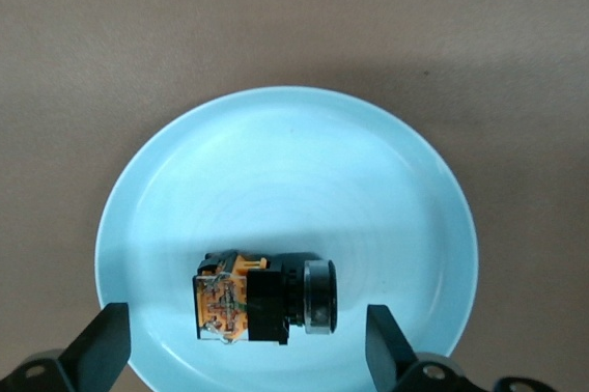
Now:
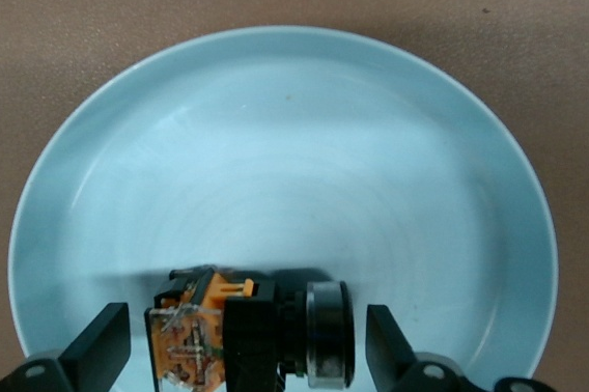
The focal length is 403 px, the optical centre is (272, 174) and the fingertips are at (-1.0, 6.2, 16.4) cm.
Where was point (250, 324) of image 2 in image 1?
[265, 287]
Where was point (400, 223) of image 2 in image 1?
[371, 219]
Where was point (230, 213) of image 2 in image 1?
[250, 210]
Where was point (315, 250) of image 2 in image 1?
[310, 237]
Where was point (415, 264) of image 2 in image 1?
[382, 249]
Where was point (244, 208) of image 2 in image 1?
[259, 207]
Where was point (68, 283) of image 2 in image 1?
[133, 257]
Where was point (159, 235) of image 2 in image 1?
[198, 226]
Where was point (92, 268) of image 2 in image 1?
[150, 247]
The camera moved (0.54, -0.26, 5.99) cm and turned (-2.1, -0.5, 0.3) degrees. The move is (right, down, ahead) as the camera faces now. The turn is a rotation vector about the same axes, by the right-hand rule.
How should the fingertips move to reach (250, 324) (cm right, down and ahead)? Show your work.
In image 1: (265, 287)
Lens distortion: small
Without the rotation = (265, 287) rotated by (2.1, 0.5, -0.3) degrees = (269, 271)
Shift in y = 271 - 324 = -53 px
Pixels from centre = 271 - 174 = 97 px
Depth = (focal length · move down - pixels from centre · move ahead) / shift = (403 · (-0.26) - 97 · 5.99) / (-53) = (-104.78 - 581.03) / (-53) = -685.81 / (-53) = 12.9 cm
Right of the camera = (x - centre x) · depth / focal length = (250 - 272) · 12.9 / 403 = -0.7 cm
Down from the camera = (y - centre y) · depth / focal length = (324 - 174) · 12.9 / 403 = 4.8 cm
From the fingertips = (right, down, depth) - fingertips = (-0.7, 4.8, 12.9) - (-1.0, 6.2, 16.4) = (0.3, -1.4, -3.5) cm
Is that point where the fingertips would close? maybe
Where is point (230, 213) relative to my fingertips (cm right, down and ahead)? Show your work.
In image 1: (250, 210)
Lens distortion: small
Without the rotation = (250, 210) rotated by (2.1, 0.5, -0.3) degrees = (254, 195)
Shift in x = 254 - 230 = 24 px
Pixels from centre = 254 - 272 = -18 px
Depth = (focal length · move right - pixels from centre · move ahead) / shift = (403 · 0.54 - (-18) · 5.99) / 24 = (217.62 - (-107.82)) / 24 = 325.44 / 24 = 13.6 cm
Right of the camera = (x - centre x) · depth / focal length = (230 - 272) · 13.6 / 403 = -1.4 cm
Down from the camera = (y - centre y) · depth / focal length = (213 - 174) · 13.6 / 403 = 1.3 cm
From the fingertips = (right, down, depth) - fingertips = (-1.4, 1.3, 13.6) - (-1.0, 6.2, 16.4) = (-0.4, -4.9, -2.8) cm
Is that point where the fingertips would close? no
